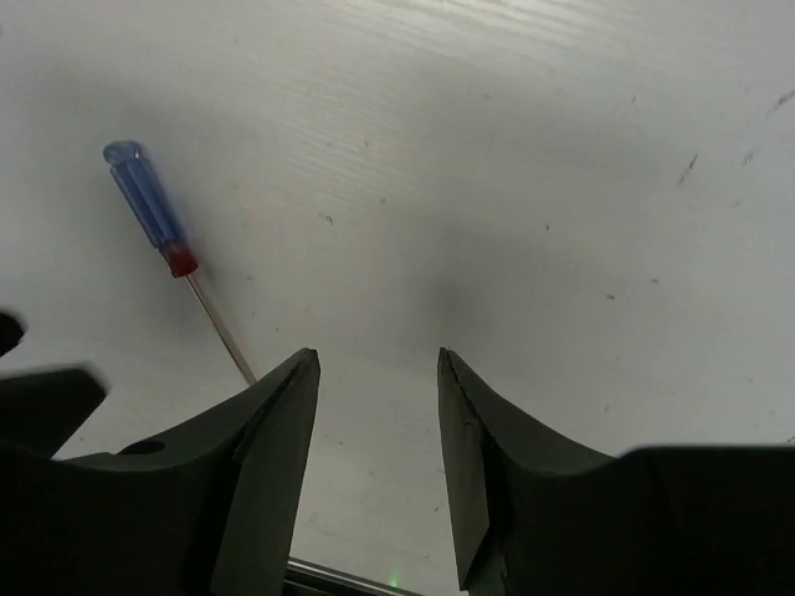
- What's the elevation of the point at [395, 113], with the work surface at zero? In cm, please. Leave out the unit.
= 0.0
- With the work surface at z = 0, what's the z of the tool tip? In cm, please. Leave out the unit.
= 11.3
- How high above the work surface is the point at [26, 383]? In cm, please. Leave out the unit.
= 14.5
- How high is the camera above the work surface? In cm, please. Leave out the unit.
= 23.3
